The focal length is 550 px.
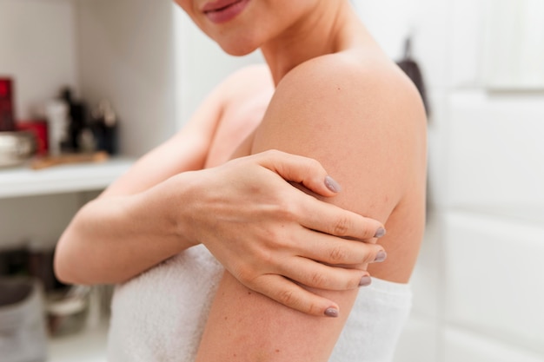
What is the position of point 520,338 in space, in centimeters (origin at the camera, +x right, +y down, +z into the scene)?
(47, 30, 104)

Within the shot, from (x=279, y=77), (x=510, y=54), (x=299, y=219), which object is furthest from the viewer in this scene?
(x=510, y=54)

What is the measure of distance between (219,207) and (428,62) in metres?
0.83

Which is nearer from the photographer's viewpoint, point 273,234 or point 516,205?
point 273,234

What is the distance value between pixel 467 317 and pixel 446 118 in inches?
16.1

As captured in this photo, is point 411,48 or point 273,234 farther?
point 411,48

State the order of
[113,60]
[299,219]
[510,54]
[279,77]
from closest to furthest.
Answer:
[299,219], [279,77], [510,54], [113,60]

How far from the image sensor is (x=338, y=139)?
0.44 meters

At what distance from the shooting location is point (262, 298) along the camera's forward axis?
1.43 feet

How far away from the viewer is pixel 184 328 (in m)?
0.55

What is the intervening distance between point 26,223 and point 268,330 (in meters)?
1.24

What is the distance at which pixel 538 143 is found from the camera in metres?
0.98

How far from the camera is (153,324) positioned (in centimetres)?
58

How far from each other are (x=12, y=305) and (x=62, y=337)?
0.51 feet

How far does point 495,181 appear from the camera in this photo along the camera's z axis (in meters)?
1.06

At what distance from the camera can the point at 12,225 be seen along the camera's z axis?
4.77 ft

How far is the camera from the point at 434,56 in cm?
113

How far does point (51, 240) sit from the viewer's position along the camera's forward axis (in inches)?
60.2

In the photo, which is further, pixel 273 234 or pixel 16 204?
pixel 16 204

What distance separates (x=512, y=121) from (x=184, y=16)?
70 cm

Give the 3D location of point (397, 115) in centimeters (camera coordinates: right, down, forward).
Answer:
(11, -6, 47)

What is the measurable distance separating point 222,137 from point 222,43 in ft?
0.61

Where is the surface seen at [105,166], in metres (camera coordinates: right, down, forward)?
(-0.38, -0.03, 1.27)
